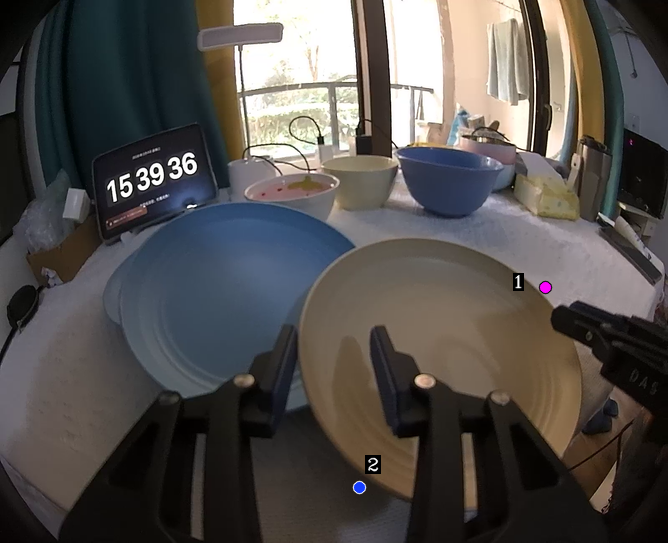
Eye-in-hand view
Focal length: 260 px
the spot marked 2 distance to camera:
3.7 in
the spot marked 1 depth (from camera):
7.7 in
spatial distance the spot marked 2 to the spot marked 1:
9.7 in
